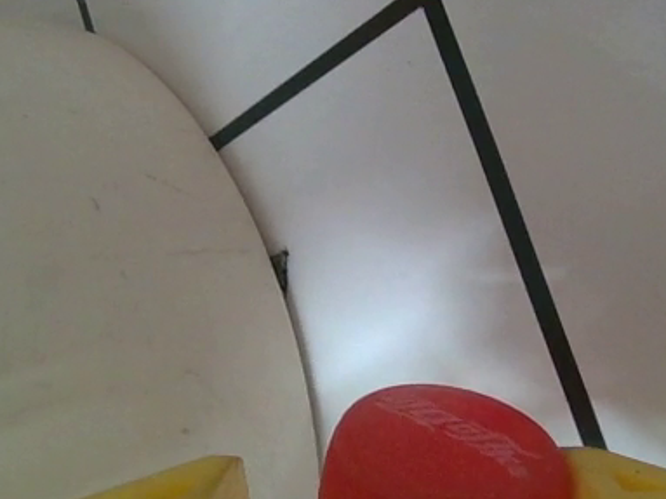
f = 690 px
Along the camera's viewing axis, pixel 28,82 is 0.136 metres out.
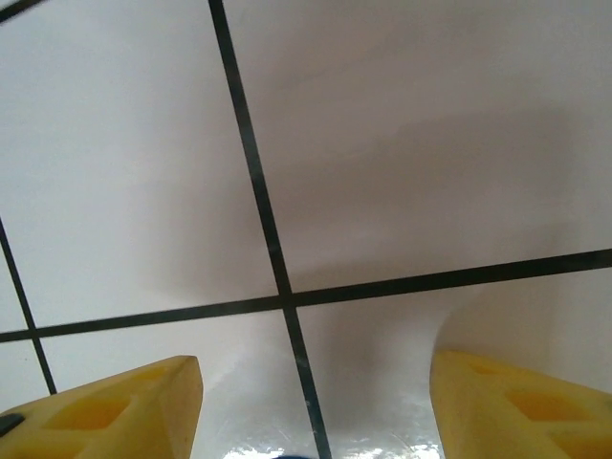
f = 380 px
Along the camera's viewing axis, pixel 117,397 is 0.070 metres out.
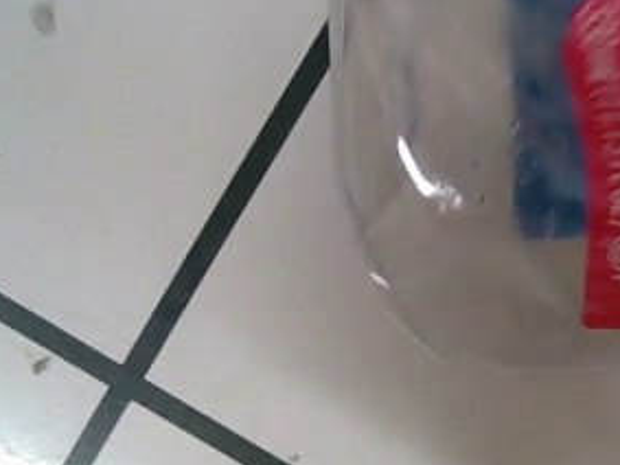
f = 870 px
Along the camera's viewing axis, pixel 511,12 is 0.123 metres out.
